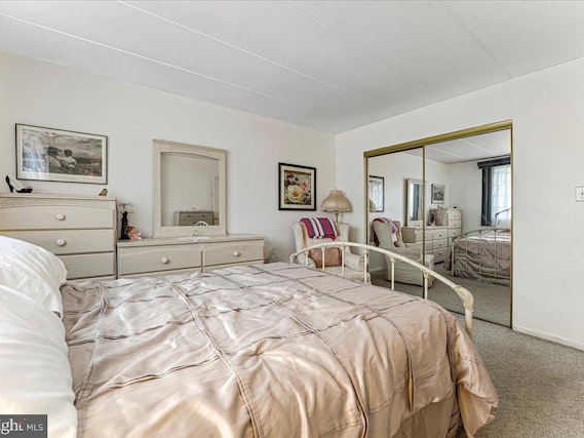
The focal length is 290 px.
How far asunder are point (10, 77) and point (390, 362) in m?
3.48

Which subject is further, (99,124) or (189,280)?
(99,124)

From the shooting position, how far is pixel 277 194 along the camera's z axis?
4000mm

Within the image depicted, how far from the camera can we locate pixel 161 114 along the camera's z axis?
123 inches

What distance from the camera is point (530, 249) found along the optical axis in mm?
2563

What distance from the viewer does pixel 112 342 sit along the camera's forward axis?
3.27ft

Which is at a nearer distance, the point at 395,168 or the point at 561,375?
the point at 561,375

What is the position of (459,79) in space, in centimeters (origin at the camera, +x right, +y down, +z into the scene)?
(163, -136, 270)

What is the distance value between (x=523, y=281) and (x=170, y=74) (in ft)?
12.7

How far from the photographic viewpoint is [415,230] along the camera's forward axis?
3601 mm

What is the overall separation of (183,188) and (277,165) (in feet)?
4.31

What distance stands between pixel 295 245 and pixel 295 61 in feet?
7.99

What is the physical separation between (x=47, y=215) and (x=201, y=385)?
2.32m

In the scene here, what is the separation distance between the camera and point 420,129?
348 centimetres

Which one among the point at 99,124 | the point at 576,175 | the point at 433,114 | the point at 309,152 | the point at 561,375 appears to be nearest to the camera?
the point at 561,375

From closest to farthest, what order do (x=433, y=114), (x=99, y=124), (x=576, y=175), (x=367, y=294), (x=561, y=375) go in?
(x=367, y=294) → (x=561, y=375) → (x=576, y=175) → (x=99, y=124) → (x=433, y=114)

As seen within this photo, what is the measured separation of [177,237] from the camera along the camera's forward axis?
3.18 meters

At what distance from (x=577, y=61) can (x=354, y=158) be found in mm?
2562

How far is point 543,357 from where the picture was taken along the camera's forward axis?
2.13 meters

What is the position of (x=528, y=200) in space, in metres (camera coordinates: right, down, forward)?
(2.22, -0.17, 2.58)

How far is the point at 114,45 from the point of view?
230cm

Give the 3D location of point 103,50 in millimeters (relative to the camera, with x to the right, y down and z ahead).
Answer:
(-1523, -1364, 2382)
